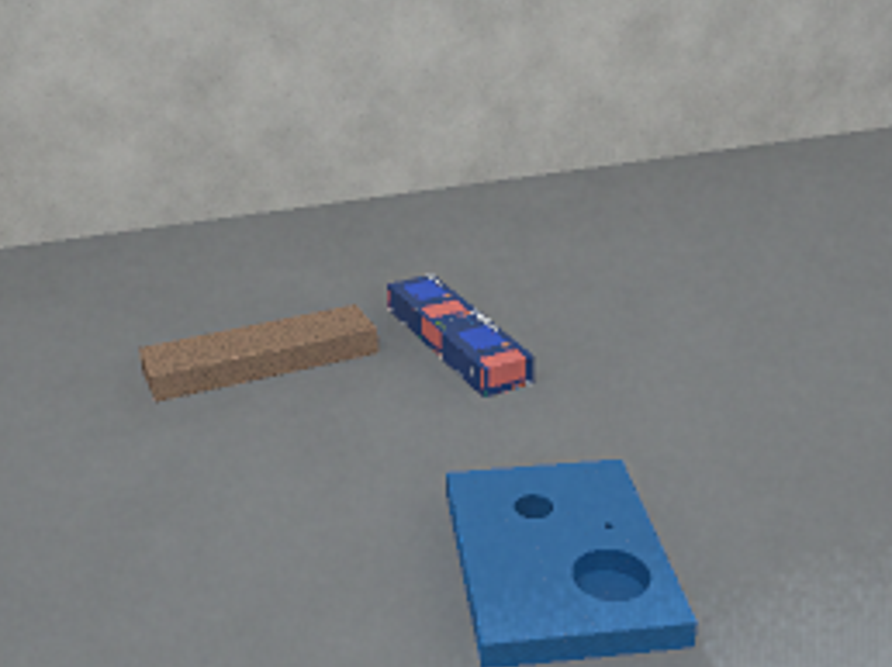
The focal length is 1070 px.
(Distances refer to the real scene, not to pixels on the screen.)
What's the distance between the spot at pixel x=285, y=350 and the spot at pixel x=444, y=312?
0.125 m.

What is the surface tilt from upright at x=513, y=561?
90°.

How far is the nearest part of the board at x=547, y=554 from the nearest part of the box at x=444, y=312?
0.109 m.

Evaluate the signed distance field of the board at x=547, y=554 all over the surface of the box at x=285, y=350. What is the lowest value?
0.184 m.

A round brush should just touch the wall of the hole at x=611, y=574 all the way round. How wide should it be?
0.042 m.

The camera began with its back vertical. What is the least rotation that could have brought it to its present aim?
28°.

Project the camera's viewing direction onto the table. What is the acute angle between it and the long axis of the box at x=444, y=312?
28°.

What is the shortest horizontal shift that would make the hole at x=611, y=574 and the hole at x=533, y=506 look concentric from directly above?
0.070 m.

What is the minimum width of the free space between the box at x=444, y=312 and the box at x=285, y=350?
0.035 m.

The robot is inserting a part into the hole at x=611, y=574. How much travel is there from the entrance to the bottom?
0.015 m.

